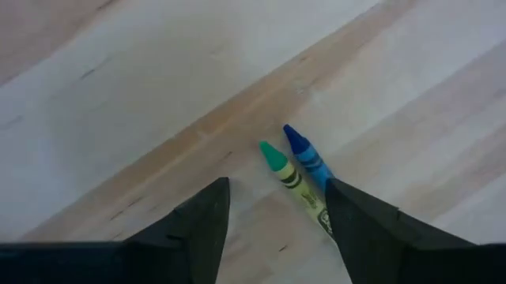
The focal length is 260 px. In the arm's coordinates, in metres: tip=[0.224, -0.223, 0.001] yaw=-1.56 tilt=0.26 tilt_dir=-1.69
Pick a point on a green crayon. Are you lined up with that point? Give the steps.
Green crayon: pixel (284, 169)
Where the gripper would land: (272, 178)
Offset right in the picture ≈ 0.003 m
Offset up in the picture ≈ 0.009 m
Picture right, in the arm's axes = (cos(yaw), sin(yaw)) = (cos(-1.56), sin(-1.56)) = (0.011, -1.000)
Picture up, in the arm's axes = (-sin(yaw), cos(yaw)) = (1.000, 0.011)
Move = offset right × picture right + offset up × picture up = 0.003 × (0.011, -1.000) + 0.009 × (1.000, 0.011) = (0.009, -0.003) m
Goal = tip + move = (0.224, -0.223) + (0.009, -0.003) = (0.233, -0.226) m
Distance to move = √(0.009² + (-0.003)²) = 0.009 m
Lined up (within 0.02 m)? 0.009 < 0.02, so yes
